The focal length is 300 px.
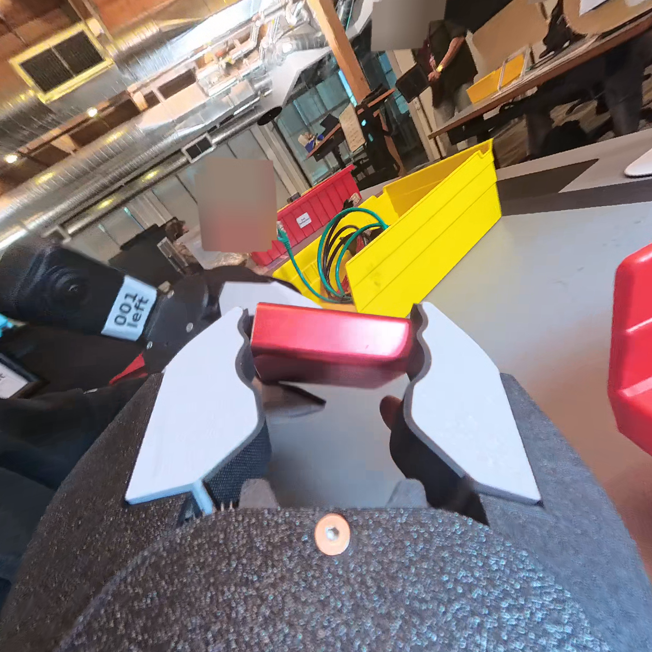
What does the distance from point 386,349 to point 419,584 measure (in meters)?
0.08

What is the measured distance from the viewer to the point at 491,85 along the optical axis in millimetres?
1871

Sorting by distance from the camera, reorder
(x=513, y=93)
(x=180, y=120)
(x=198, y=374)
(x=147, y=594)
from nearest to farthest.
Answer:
(x=147, y=594)
(x=198, y=374)
(x=513, y=93)
(x=180, y=120)

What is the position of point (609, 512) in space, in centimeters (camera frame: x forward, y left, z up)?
(5.5, -5.4, -3.5)

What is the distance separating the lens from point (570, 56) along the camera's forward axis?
48.74 inches

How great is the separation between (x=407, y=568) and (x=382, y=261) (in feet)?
0.95

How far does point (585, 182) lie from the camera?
36.7 centimetres

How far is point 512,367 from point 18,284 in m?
0.29

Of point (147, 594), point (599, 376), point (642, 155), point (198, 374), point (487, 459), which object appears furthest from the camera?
point (642, 155)

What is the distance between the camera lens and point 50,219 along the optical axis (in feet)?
16.01

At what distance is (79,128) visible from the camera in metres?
4.25

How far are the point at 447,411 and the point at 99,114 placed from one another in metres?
5.94

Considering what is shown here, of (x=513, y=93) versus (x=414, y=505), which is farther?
(x=513, y=93)

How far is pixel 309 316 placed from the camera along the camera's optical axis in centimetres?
11.7

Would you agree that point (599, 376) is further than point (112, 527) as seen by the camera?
Yes

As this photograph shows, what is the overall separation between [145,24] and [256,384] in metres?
4.08

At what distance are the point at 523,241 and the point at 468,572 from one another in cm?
38.3

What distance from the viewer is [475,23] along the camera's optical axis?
1.56 metres

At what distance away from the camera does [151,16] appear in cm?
272.4

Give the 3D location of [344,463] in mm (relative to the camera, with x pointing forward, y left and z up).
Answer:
(229, -15, -107)

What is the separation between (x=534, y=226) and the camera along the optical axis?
35.0cm

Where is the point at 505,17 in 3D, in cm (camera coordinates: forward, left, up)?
(146.3, -89.5, 153.6)

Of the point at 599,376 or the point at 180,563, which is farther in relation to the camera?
the point at 599,376
